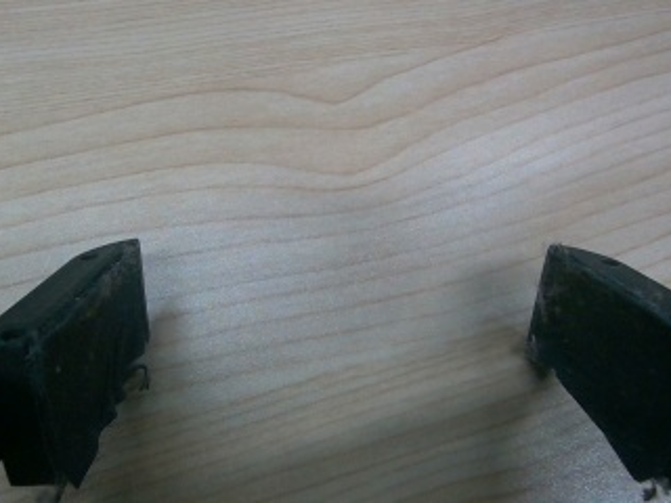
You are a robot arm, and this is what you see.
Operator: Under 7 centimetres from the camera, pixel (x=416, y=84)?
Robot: No
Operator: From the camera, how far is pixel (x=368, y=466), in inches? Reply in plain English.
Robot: From where the picture was taken, pixel (x=368, y=466) is about 3.7 inches away.
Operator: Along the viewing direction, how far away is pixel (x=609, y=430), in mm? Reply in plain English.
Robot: Looking through the camera, pixel (x=609, y=430) is about 77 millimetres away.
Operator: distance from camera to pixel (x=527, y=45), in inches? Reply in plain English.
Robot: Pixel (x=527, y=45) lies at roughly 6.0 inches from the camera.
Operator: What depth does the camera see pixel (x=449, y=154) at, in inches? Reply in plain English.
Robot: Measured from the camera, pixel (x=449, y=154) is 5.1 inches away.
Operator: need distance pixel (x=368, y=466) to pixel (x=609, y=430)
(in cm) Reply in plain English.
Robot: Measured point to point, pixel (x=368, y=466) and pixel (x=609, y=430) are 4.4 centimetres apart.
